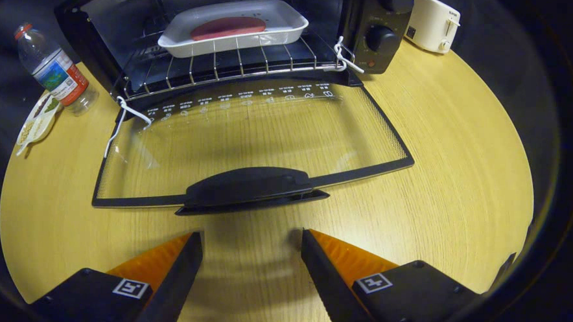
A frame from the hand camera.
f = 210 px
how far the spot at column 93, row 98 from the white baking dish at column 234, row 26 -> The actual distance between the spot at column 93, row 98 and the white baking dish at column 234, row 26 is close to 23.9 cm.
Who's farther from the camera here, the spot at column 259, row 100 or the spot at column 343, row 273? -> Comparing the spot at column 259, row 100 with the spot at column 343, row 273, the object at greater depth is the spot at column 259, row 100.
Which lies at the greater depth: the spot at column 93, row 98 or the spot at column 131, row 177? -> Comparing the spot at column 131, row 177 and the spot at column 93, row 98, the more distant object is the spot at column 93, row 98.
Could you estimate how far the white baking dish at column 234, row 26 is from the camera? -> The range from the camera to the white baking dish at column 234, row 26 is 18.3 cm.
Distance of the spot at column 161, row 118 from the lens? -> From the lens, the spot at column 161, row 118 is about 20.5 cm away.
For this image, determine the depth of the spot at column 112, row 105. -> The camera's distance to the spot at column 112, row 105 comes out to 21.0 cm.
